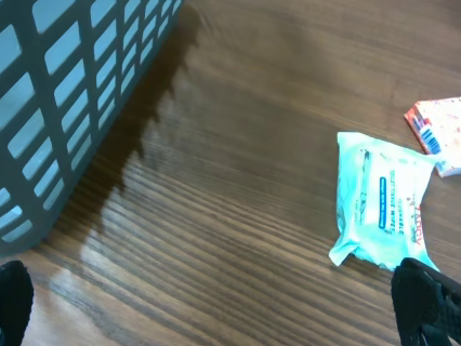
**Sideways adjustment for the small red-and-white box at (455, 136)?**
0.22 meters right.

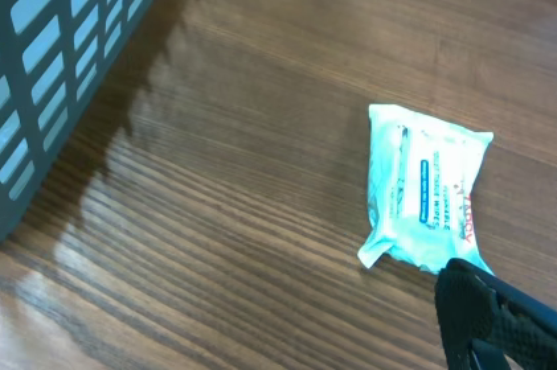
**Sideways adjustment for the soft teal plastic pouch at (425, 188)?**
0.13 meters right.

